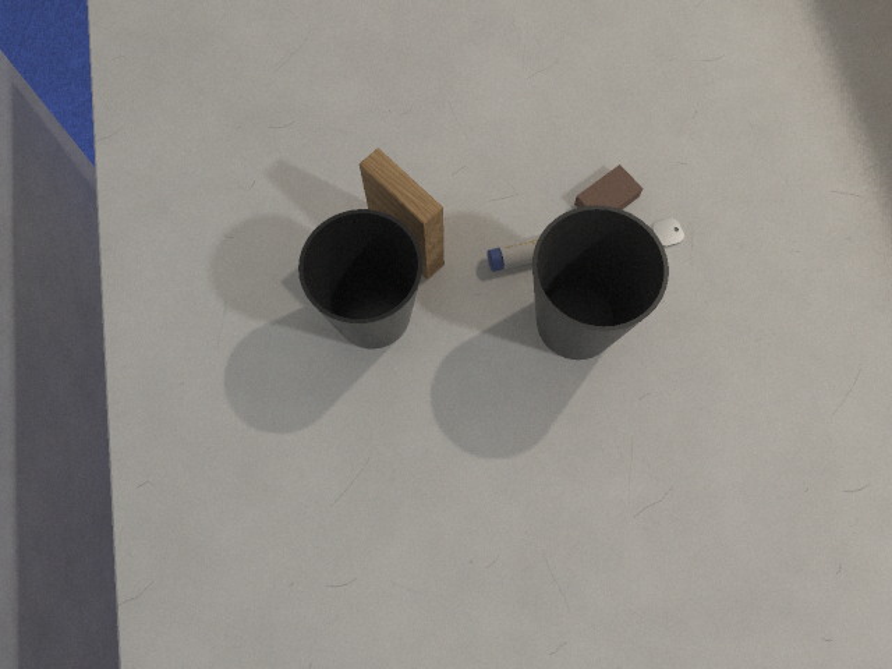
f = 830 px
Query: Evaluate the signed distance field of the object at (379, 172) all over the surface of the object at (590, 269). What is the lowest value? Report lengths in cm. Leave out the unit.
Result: 6.8
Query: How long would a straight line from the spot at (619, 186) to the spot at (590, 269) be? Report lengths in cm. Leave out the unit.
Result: 8.6
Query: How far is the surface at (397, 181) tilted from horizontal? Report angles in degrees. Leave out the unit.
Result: 0
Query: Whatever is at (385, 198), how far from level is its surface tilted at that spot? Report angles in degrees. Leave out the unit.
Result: 89
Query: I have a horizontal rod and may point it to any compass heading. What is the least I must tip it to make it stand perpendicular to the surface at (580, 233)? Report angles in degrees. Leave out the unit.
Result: 7
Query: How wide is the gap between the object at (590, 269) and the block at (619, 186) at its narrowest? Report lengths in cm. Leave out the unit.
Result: 4.8
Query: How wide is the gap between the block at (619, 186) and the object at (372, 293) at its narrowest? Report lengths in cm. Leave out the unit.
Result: 15.2
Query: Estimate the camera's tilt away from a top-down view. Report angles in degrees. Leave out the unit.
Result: 18
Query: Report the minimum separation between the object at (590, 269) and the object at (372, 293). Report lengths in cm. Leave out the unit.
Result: 7.2
